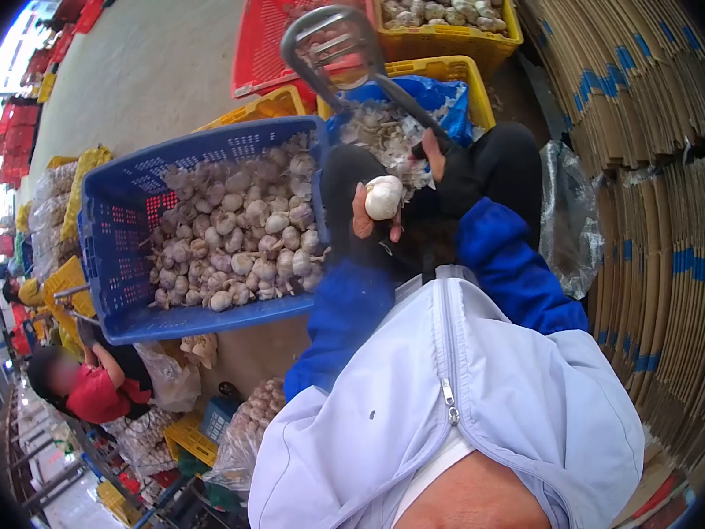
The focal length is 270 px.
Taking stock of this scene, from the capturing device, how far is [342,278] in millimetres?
362

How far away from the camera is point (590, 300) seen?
59.9cm

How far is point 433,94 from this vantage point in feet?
1.411

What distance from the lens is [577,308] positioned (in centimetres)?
25.7

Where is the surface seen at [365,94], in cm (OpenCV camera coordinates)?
(2.7, -36.1, 49.5)

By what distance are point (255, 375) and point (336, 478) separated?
47.08 inches

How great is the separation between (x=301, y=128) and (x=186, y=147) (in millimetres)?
260

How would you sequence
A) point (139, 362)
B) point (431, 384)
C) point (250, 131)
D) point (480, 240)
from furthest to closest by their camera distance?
point (139, 362)
point (250, 131)
point (480, 240)
point (431, 384)

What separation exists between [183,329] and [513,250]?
594mm

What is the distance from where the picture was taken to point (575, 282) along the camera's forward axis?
402 mm

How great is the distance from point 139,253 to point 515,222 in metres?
0.863

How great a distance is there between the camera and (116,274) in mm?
455

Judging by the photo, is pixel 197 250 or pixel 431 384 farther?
pixel 197 250

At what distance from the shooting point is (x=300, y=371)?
360 mm

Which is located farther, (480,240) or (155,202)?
(155,202)

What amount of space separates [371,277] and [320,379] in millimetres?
153

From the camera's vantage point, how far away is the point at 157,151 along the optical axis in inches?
16.65

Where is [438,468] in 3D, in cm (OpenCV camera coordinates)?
(6.3, 15.2, 15.1)

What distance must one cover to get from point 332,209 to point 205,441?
64.48 inches

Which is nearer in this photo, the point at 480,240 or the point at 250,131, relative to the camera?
the point at 480,240

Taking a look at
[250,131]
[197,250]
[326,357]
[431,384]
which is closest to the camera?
[431,384]

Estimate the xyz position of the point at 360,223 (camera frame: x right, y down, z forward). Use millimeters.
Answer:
(9, -52, 340)

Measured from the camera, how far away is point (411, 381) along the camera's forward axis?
219 mm
